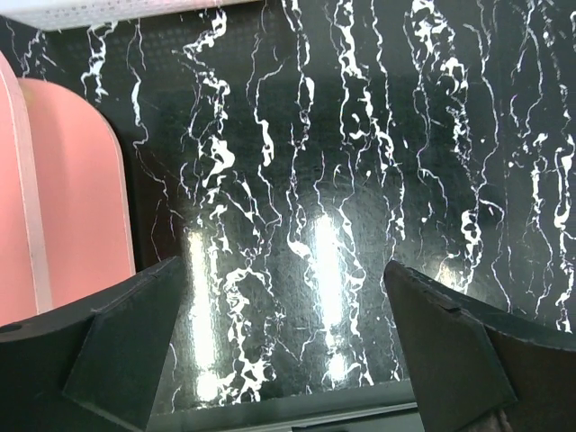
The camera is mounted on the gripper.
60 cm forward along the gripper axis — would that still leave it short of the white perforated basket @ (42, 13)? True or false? false
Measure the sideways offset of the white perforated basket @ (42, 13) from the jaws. left 21.2 cm
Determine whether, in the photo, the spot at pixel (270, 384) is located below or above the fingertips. below
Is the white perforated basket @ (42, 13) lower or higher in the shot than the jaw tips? higher
